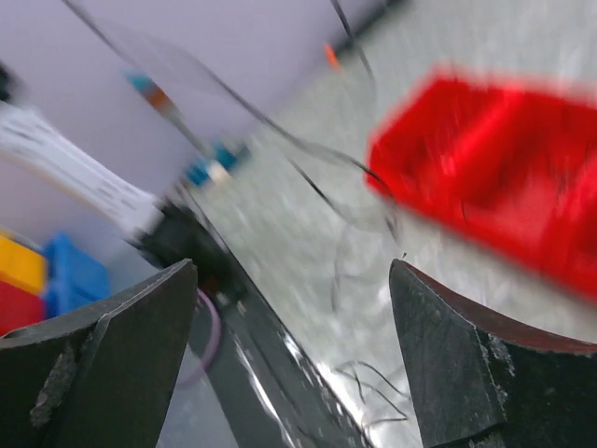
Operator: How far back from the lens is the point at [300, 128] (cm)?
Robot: 70.7cm
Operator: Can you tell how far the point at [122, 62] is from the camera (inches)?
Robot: 25.4in
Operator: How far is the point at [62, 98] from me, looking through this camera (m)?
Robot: 0.624m
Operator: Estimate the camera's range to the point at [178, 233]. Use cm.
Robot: 50.2cm
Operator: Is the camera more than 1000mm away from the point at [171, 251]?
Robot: Nope
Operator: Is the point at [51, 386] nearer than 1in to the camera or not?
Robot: Nope
